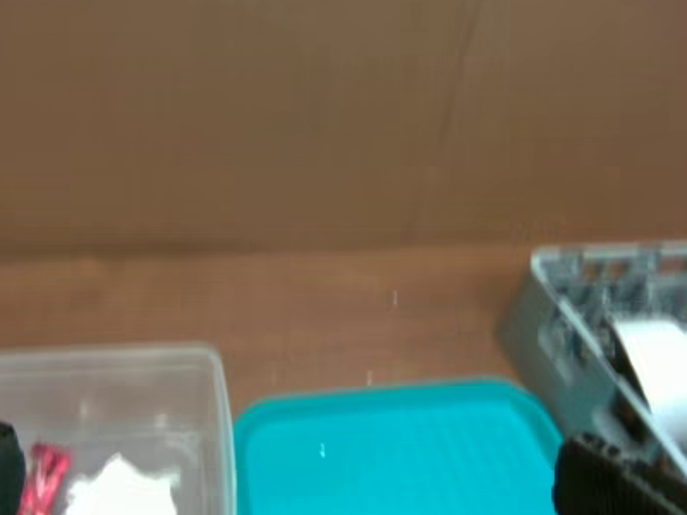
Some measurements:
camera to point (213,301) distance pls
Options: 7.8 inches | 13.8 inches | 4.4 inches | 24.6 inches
24.6 inches
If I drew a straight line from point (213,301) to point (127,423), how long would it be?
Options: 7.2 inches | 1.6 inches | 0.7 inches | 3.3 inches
7.2 inches
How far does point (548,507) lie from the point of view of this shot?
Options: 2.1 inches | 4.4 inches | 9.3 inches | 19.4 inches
19.4 inches
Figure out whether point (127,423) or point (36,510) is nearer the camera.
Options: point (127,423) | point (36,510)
point (36,510)
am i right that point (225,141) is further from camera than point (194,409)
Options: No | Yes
Yes
